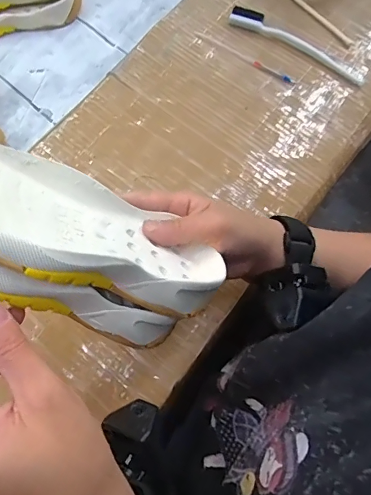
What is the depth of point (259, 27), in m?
0.48
